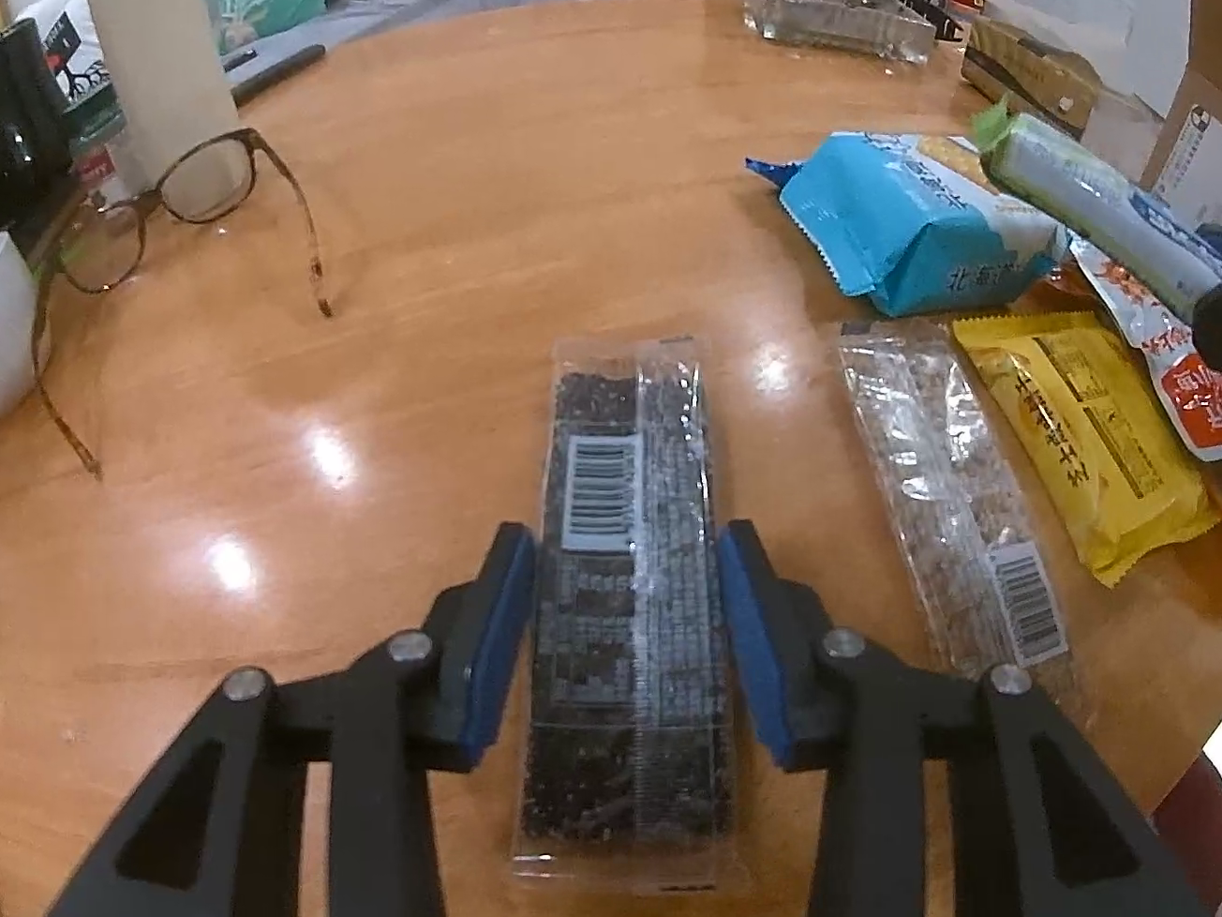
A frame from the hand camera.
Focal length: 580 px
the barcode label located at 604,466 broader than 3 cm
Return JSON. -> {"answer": false}
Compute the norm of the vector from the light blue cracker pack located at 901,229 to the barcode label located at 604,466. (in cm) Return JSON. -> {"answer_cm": 11.4}
